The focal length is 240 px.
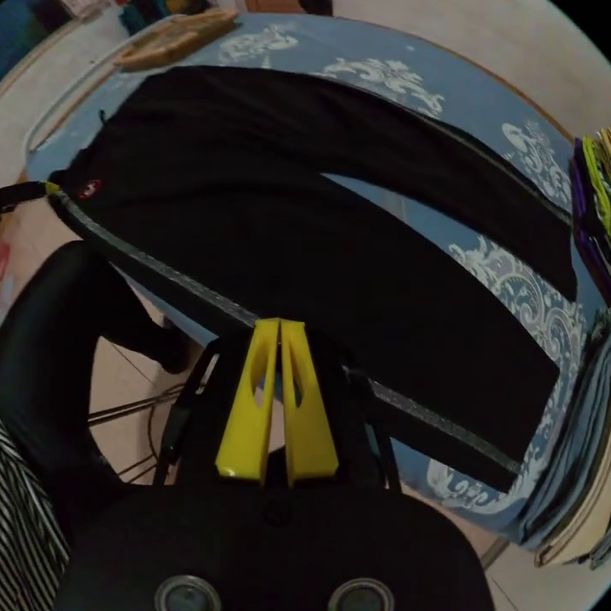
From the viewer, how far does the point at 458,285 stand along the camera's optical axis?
0.227m

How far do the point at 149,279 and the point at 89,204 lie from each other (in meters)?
0.201

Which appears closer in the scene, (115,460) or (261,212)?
(261,212)

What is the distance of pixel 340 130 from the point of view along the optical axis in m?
0.273

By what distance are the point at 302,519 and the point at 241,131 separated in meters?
0.373

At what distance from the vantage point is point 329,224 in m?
0.240

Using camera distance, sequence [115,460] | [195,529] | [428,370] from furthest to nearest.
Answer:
[115,460]
[428,370]
[195,529]

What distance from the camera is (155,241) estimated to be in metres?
0.234

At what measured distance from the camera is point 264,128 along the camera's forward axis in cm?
27.1

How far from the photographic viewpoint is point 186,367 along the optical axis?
2.168 feet

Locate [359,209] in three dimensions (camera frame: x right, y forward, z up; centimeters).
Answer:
(5.9, 24.7, 10.3)

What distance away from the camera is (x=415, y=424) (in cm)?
19.7

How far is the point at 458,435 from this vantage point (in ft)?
0.631

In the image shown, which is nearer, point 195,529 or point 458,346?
point 195,529

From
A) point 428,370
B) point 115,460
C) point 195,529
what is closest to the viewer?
point 195,529

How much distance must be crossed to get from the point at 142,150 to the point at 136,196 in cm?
9.3

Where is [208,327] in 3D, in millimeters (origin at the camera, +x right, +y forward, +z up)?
(-93, 216, -20)

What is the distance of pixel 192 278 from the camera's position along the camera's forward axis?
22.4 centimetres

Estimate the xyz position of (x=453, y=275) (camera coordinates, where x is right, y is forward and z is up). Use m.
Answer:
(0.157, 0.229, 0.034)

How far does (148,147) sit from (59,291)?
0.254m

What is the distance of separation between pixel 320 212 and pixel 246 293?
0.380ft

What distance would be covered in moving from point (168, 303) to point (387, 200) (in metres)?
0.265
